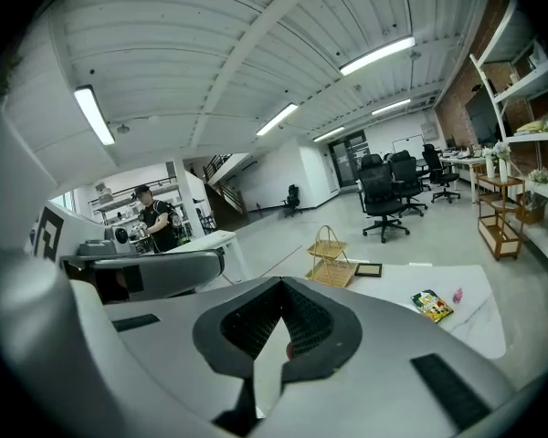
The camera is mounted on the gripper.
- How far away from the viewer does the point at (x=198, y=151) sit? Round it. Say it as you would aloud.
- three hundred thirty-two centimetres
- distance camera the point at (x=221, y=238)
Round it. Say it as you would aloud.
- one hundred twenty-five centimetres
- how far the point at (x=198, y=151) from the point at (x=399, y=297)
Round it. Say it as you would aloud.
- four hundred fifty centimetres
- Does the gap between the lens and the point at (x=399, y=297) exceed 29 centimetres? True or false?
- true
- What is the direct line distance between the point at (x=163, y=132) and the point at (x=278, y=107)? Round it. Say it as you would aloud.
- two hundred fifty-five centimetres
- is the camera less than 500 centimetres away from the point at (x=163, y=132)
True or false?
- true
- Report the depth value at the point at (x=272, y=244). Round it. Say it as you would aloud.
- two hundred ninety-one centimetres
